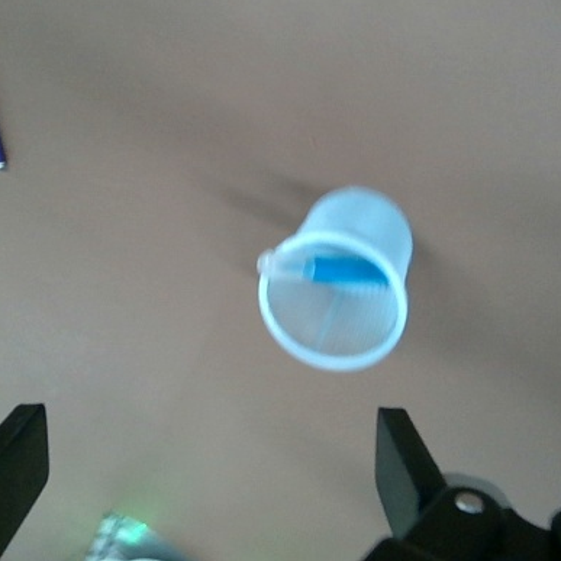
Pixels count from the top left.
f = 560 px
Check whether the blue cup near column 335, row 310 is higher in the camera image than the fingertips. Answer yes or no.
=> yes
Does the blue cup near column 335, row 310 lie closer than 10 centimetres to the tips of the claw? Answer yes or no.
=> no
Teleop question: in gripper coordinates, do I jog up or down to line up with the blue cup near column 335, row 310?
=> down
